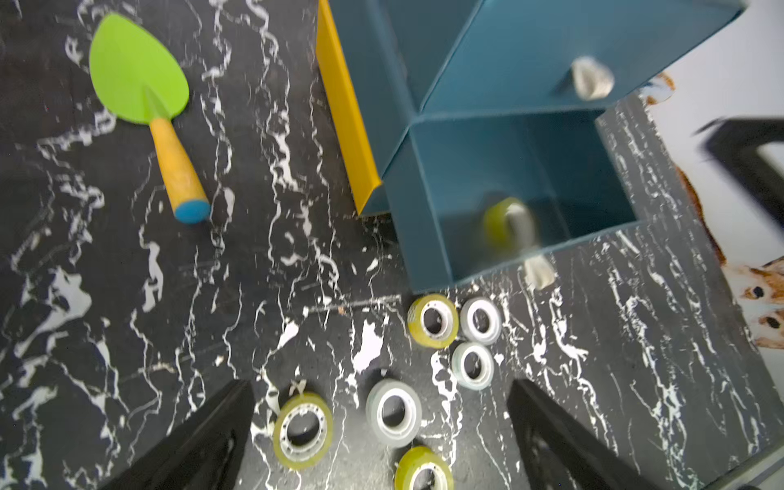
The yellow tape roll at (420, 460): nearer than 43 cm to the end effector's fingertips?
yes

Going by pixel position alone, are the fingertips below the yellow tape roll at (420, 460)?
No.

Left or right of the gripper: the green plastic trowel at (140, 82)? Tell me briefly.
The answer is left.

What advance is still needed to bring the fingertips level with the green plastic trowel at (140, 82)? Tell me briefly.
I'd say 23.1 cm.

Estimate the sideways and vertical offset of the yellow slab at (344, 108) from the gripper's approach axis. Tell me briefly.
The gripper should go 3.6 cm left and 7.5 cm up.

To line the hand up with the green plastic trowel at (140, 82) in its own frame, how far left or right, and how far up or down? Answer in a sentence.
It's 22.9 cm left and 9.5 cm up in the gripper's frame.

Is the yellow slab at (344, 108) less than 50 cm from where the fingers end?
yes

